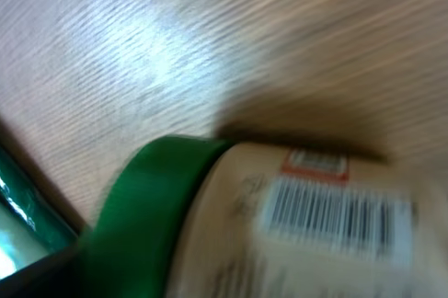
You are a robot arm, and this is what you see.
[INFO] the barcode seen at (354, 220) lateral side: right
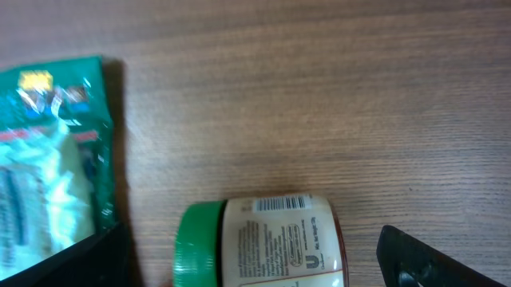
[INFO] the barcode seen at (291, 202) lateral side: right
